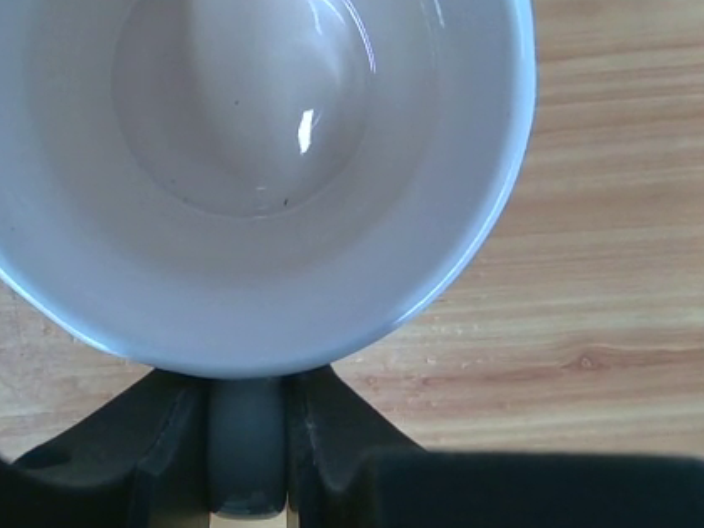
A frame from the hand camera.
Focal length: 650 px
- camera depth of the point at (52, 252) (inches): 4
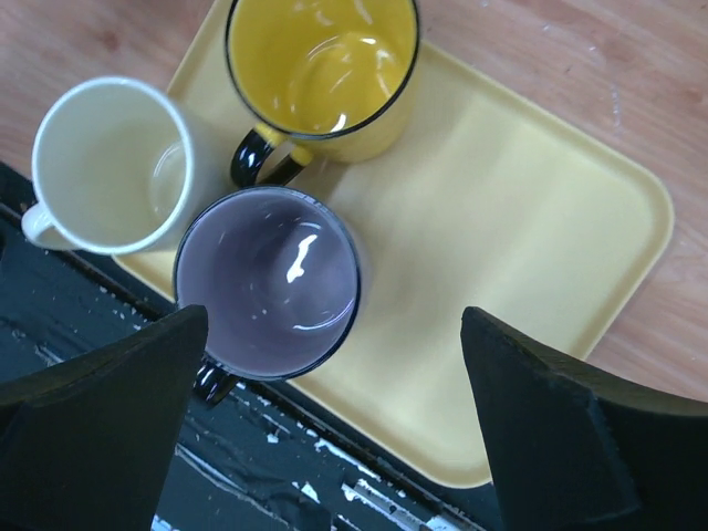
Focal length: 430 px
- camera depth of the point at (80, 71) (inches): 12
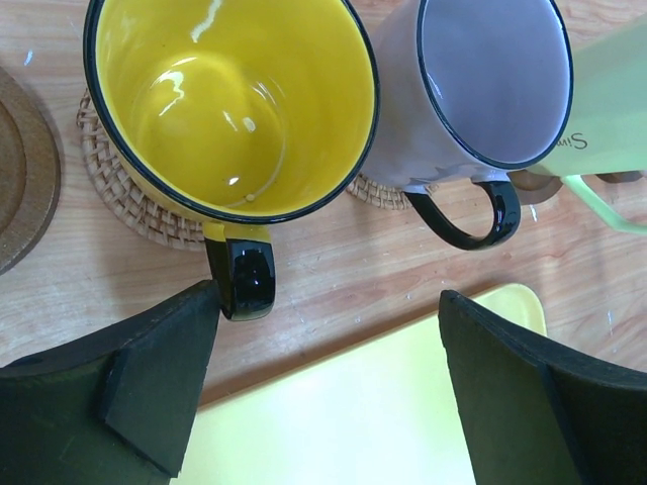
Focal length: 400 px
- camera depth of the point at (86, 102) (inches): 7
